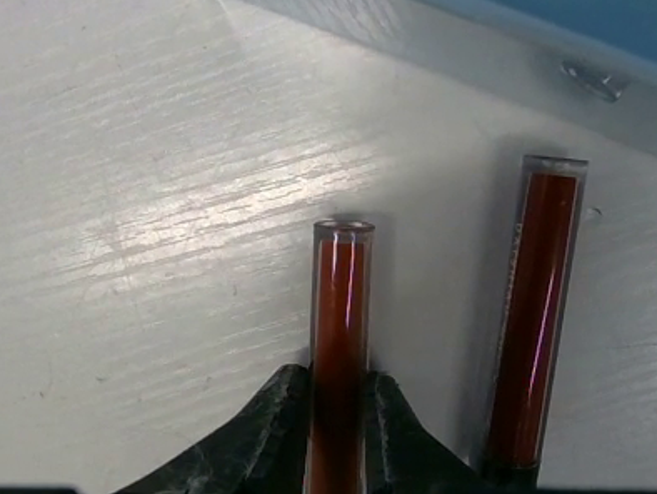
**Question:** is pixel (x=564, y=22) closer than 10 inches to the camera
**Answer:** Yes

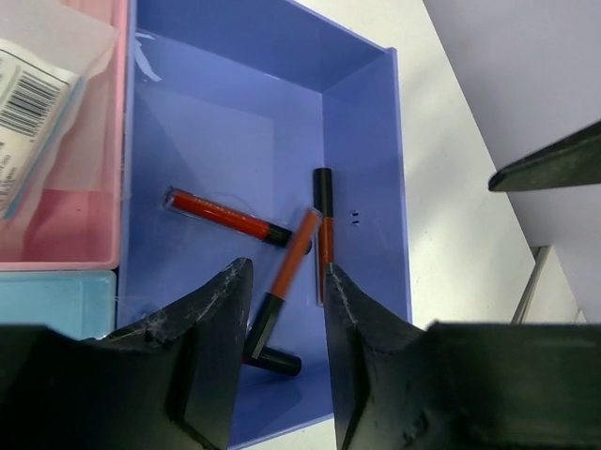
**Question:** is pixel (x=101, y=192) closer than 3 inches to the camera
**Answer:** No

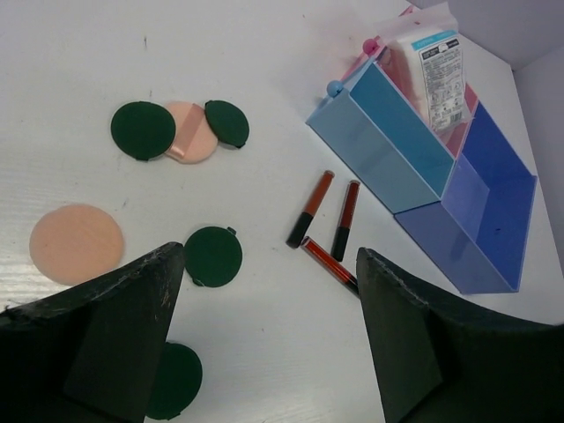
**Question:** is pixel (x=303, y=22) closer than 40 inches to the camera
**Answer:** Yes

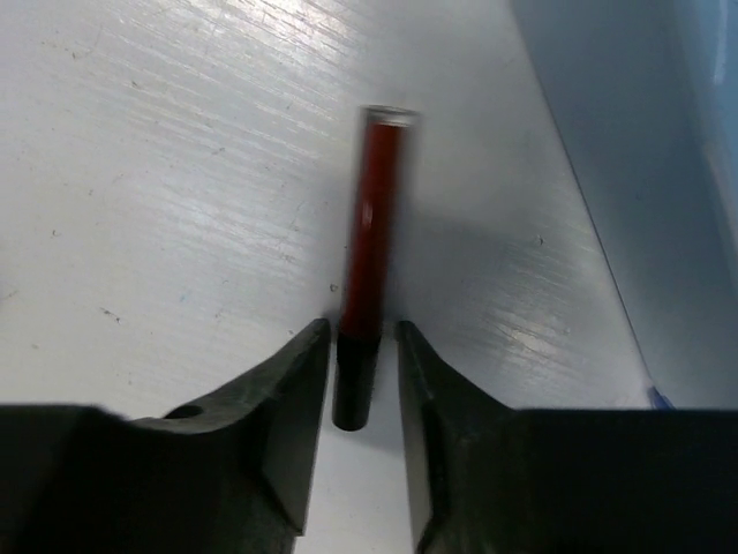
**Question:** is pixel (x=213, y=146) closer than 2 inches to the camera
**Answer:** No

